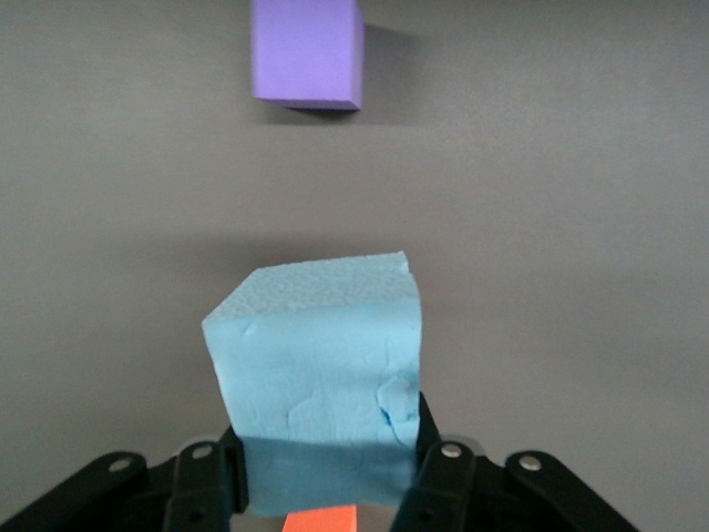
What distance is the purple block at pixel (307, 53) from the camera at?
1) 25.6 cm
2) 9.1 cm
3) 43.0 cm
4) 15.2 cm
1
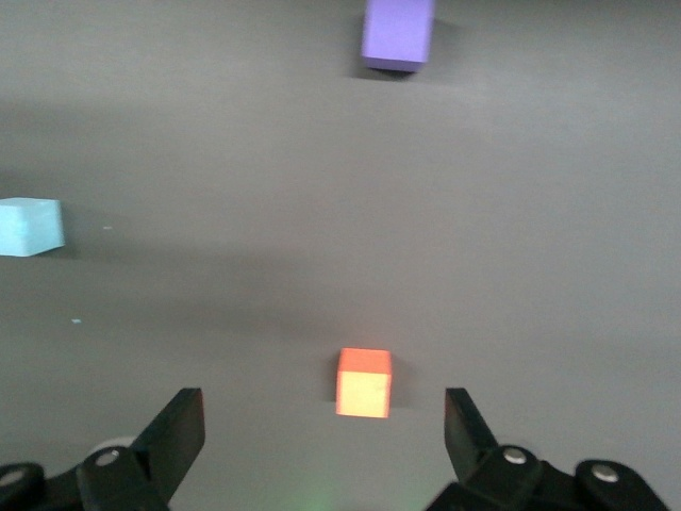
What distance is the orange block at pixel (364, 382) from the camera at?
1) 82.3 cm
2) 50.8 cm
2
